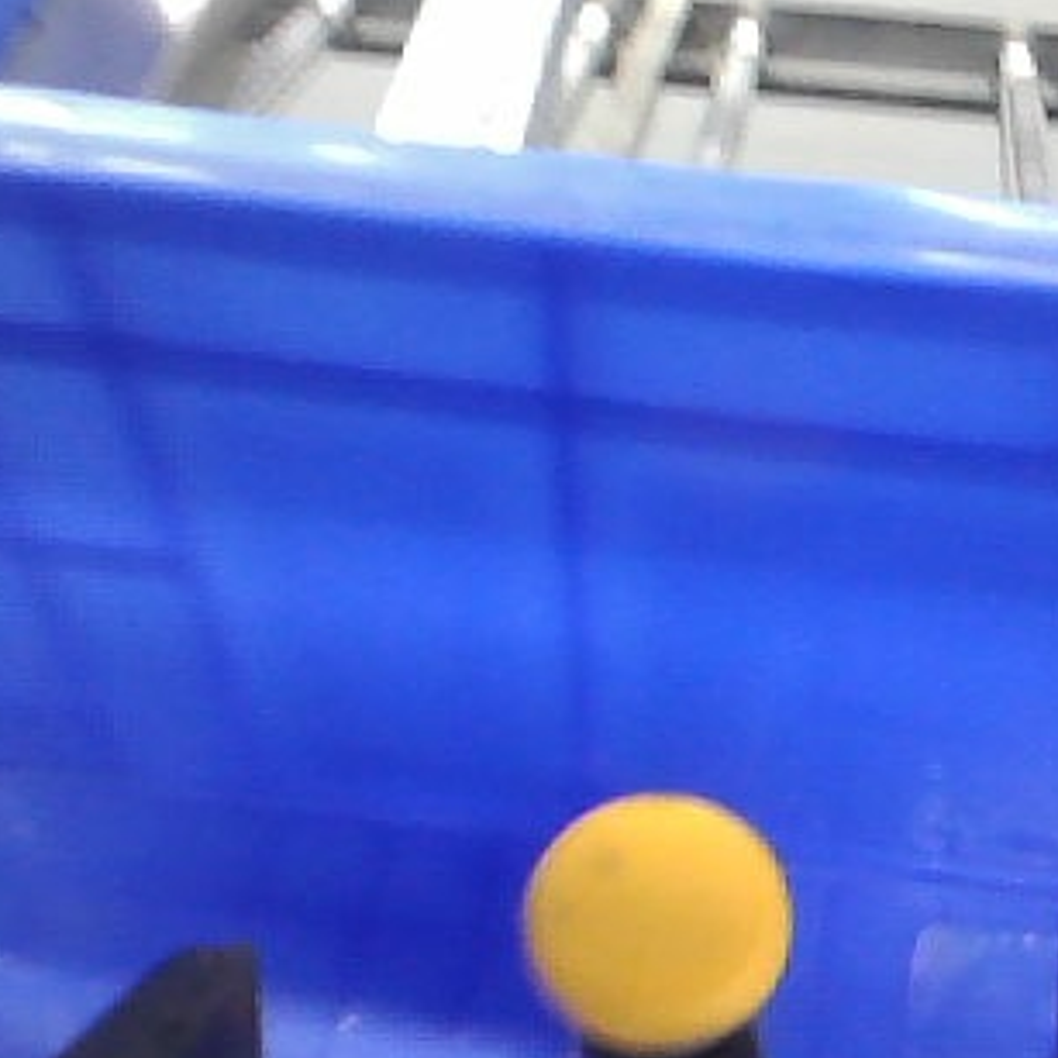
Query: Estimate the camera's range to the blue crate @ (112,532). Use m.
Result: The blue crate @ (112,532) appears at a camera distance of 0.259m.
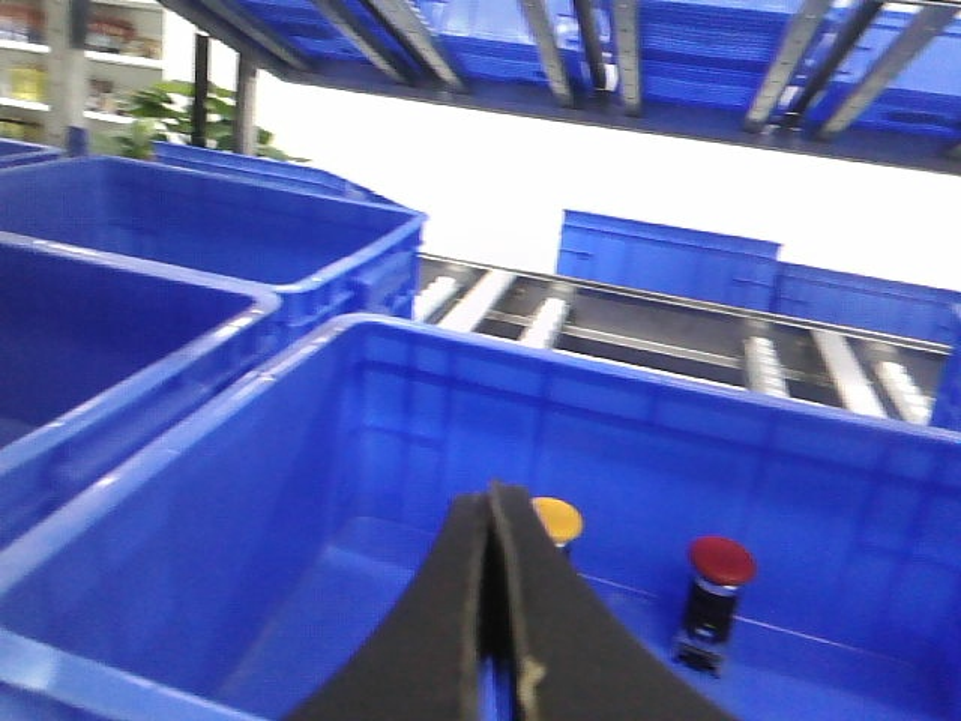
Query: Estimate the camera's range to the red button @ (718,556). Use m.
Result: The red button @ (718,556) appears at a camera distance of 0.417m.
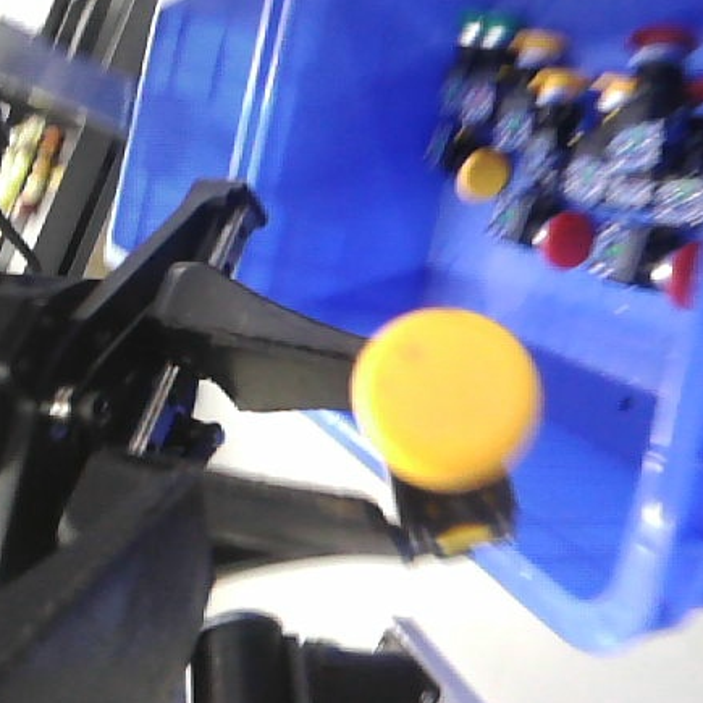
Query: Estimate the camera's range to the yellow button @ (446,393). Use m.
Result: The yellow button @ (446,393) appears at a camera distance of 0.149m.
